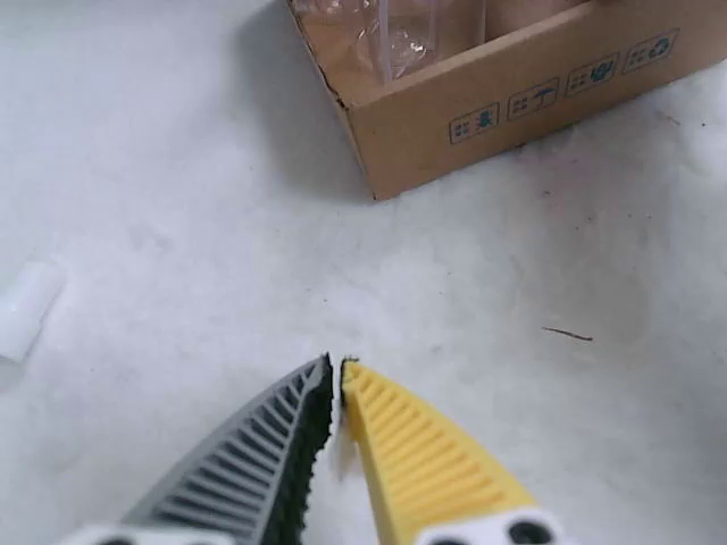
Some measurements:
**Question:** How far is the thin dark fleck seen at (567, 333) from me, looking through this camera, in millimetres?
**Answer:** approximately 159 millimetres

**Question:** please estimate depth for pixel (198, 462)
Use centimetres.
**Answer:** approximately 9.5 centimetres

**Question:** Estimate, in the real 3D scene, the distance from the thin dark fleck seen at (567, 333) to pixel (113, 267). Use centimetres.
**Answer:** approximately 17.2 centimetres

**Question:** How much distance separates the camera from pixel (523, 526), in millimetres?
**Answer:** approximately 76 millimetres

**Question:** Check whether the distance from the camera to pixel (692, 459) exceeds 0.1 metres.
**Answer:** yes

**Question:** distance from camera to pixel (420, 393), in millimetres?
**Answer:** approximately 161 millimetres

